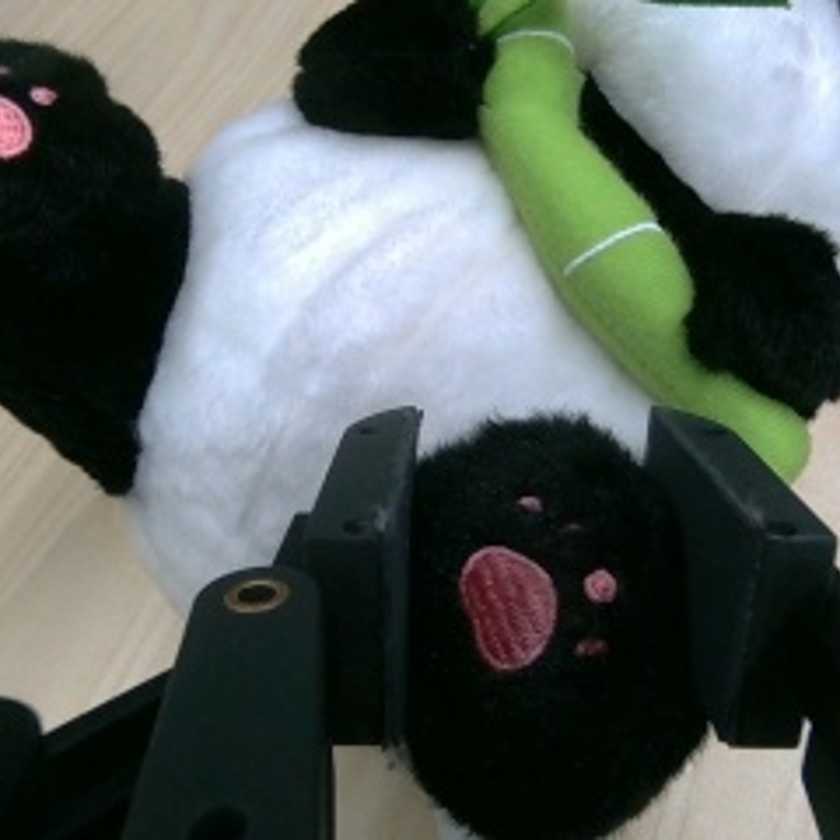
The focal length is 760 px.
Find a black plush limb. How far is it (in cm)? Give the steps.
Location: (397, 61)
Endpoints: (302, 70), (484, 70)
Size in the image = 484 - 302 = 182 px
Real size ≈ 3.5 cm
Distance = focal length · real size / size in the image = 760 · 3.5 / 182 = 14.6 cm
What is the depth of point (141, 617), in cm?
20.5
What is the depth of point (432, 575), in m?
0.086
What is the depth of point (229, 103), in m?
0.305
